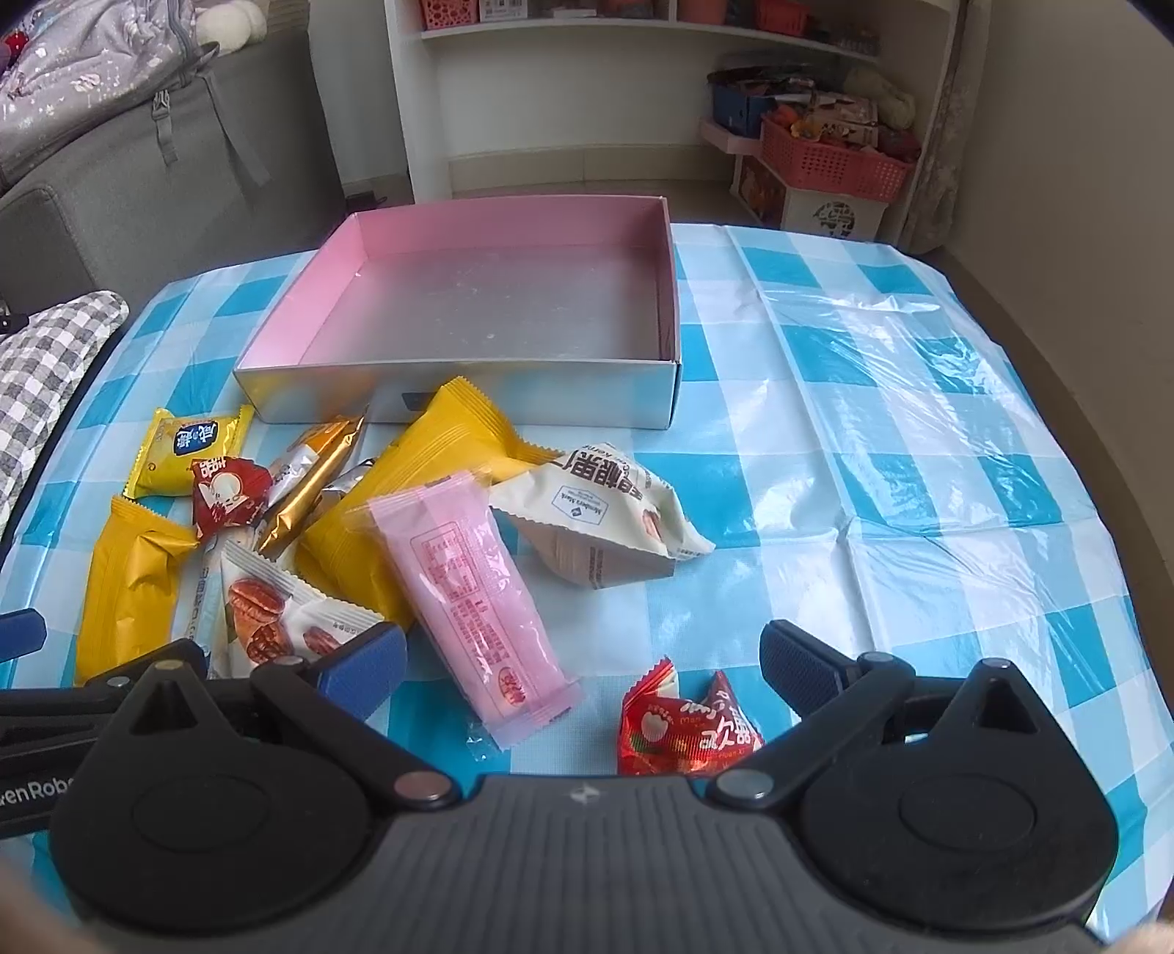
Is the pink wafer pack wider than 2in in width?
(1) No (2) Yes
(1)
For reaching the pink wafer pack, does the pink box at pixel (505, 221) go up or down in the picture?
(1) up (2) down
(2)
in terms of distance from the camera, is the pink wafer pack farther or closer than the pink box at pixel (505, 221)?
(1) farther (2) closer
(2)
